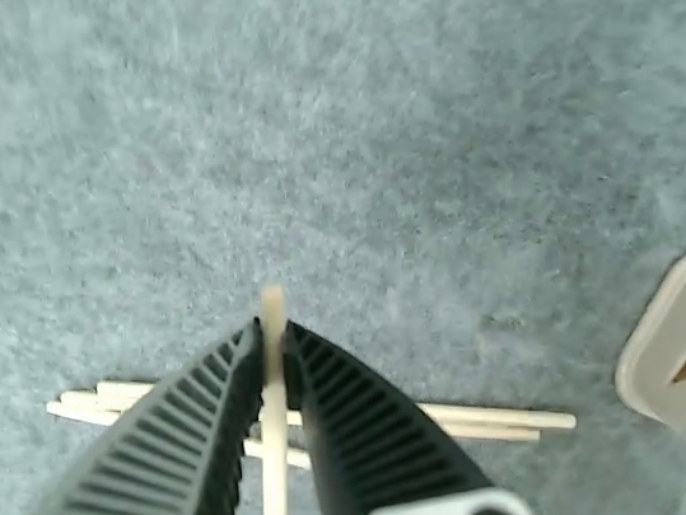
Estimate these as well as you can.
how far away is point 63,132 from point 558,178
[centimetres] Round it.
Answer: 18 cm
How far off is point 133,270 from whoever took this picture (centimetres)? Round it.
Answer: 22 cm
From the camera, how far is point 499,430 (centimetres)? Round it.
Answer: 23 cm
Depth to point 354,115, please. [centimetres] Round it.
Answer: 21 cm
